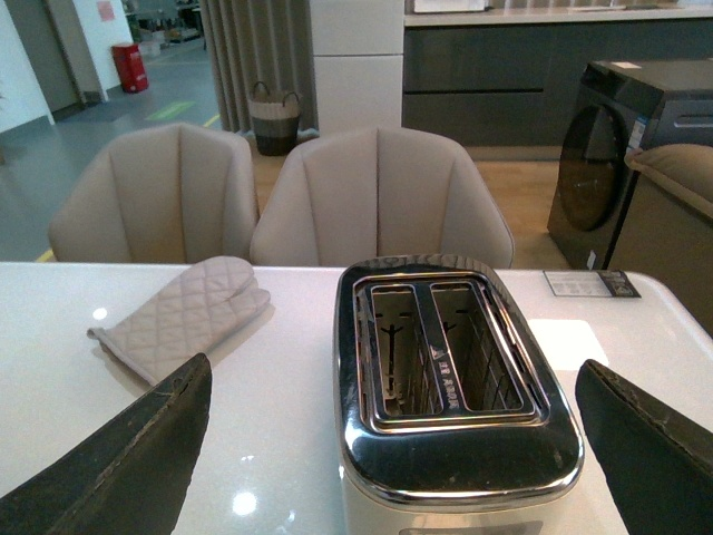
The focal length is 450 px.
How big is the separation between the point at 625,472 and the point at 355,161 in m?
0.858

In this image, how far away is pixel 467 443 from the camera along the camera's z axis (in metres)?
0.266

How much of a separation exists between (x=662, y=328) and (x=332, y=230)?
0.590m

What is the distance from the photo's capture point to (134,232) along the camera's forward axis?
1014mm

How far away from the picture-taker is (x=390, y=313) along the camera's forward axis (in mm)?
419

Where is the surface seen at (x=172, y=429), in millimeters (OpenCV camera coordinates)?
(-34, 29, 80)

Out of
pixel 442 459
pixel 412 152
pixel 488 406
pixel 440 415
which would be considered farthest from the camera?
pixel 412 152

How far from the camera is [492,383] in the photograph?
359mm

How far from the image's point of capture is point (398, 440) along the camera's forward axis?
269 mm

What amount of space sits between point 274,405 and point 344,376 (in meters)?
0.253

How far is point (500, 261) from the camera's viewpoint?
0.835 m

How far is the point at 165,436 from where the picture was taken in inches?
3.08

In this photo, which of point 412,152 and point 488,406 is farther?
point 412,152

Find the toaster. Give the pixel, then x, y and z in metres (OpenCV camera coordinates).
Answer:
[451, 440], at (0.057, 0.102, 0.268)

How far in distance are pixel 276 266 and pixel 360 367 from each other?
0.513 metres

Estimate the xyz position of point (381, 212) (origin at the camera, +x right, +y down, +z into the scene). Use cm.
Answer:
(5.2, -12.5, 92.5)

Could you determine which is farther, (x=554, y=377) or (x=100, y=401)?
(x=100, y=401)

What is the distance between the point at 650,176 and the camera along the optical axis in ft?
4.901
